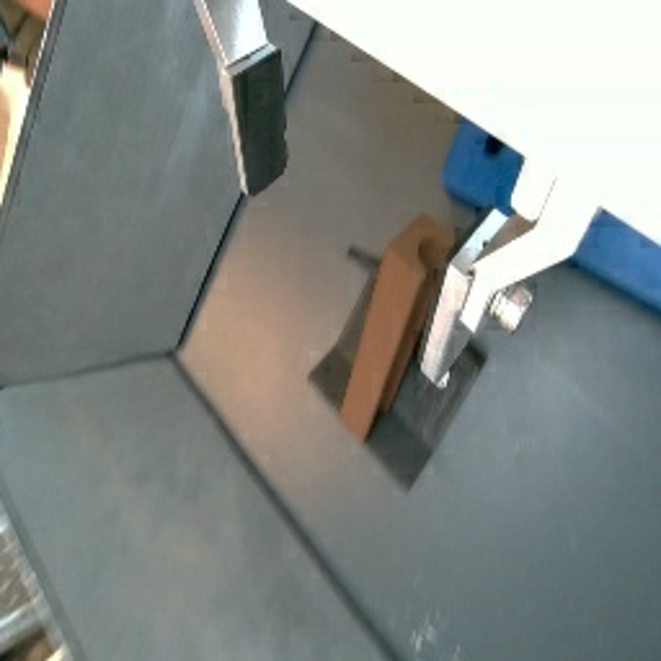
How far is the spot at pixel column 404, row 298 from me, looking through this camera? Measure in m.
It's about 0.254 meters away.
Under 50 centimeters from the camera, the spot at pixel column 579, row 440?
Yes
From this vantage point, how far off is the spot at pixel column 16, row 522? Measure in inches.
Roughly 16.1 inches.
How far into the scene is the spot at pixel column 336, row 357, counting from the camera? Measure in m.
It's about 0.396 meters away.
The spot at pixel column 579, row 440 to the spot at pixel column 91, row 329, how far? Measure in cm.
Roughly 50.7 centimeters in a straight line.
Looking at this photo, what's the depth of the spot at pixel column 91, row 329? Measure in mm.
Maybe 474 millimeters.
